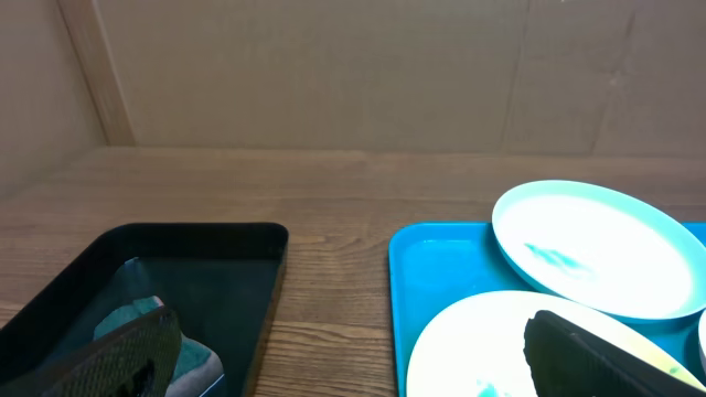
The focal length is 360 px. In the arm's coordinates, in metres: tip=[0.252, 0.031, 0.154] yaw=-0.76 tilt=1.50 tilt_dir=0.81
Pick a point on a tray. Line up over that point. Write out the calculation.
Tray: pixel (425, 288)
Where the gripper would land: below the picture
Gap right in the picture ≈ 0.065 m
Gap up in the picture ≈ 0.179 m
Picture right, in the arm's axes = (cos(yaw), sin(yaw)) = (cos(-0.76), sin(-0.76)) = (0.725, -0.689)
Picture up, in the arm's axes = (-sin(yaw), cos(yaw)) = (0.689, 0.725)
Move = gap right × picture right + gap up × picture up = 0.065 × (0.725, -0.689) + 0.179 × (0.689, 0.725) = (0.170, 0.085) m
New position = tip + move = (0.252, 0.031) + (0.170, 0.085) = (0.422, 0.116) m
Length of the move = √(0.170² + 0.085²) = 0.190 m
Lined up before moving (within 0.02 m)? 0.190 ≥ 0.02, so no
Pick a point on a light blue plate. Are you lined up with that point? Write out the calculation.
Light blue plate: pixel (584, 248)
Where the gripper would land: below the picture
Gap right in the picture ≈ 0.231 m
Gap up in the picture ≈ 0.221 m
Picture right, in the arm's axes = (cos(yaw), sin(yaw)) = (cos(-0.76), sin(-0.76)) = (0.725, -0.689)
Picture up, in the arm's axes = (-sin(yaw), cos(yaw)) = (0.689, 0.725)
Move = gap right × picture right + gap up × picture up = 0.231 × (0.725, -0.689) + 0.221 × (0.689, 0.725) = (0.320, 0.001) m
New position = tip + move = (0.252, 0.031) + (0.320, 0.001) = (0.572, 0.032) m
Length of the move = √(0.320² + 0.001²) = 0.320 m
Lined up (within 0.02 m)? 0.320 ≥ 0.02, so no
